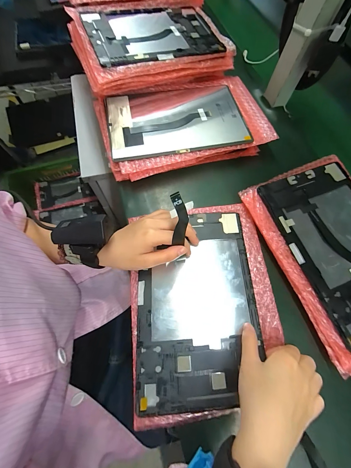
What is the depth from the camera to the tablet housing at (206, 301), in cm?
31.1
